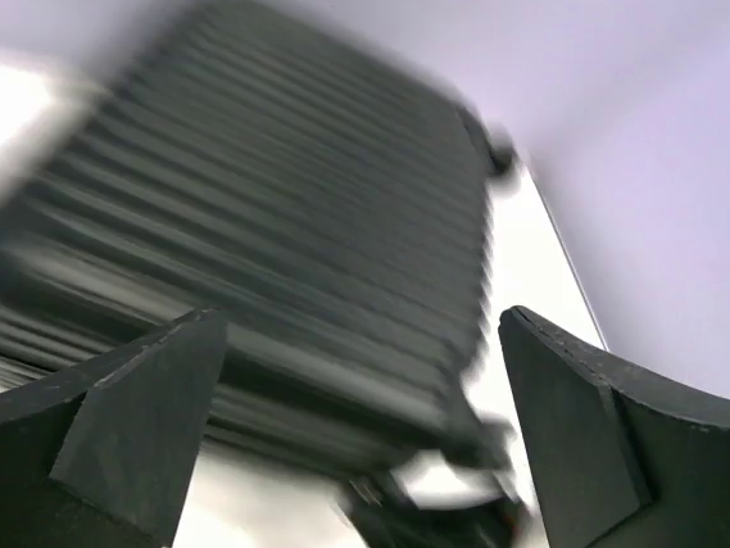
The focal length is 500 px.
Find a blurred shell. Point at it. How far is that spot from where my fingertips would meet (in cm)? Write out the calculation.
Where the fingertips would meet: pixel (362, 311), depth ≈ 14.9 cm
Blurred shell: pixel (290, 223), depth ≈ 36.4 cm
Ahead = object depth - fingertip depth = 36.4 - 14.9 = 21.5 cm
Right of the fingertips ≈ -6.0 cm
Down from the fingertips ≈ -4.0 cm
Distance = sqrt(ahead^2 + right^2 + down^2) = sqrt(21.5^2 + (-6.0)^2 + (-4.0)^2) = 22.7 cm
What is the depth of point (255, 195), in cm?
36.1
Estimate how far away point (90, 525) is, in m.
0.079
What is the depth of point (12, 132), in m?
0.494
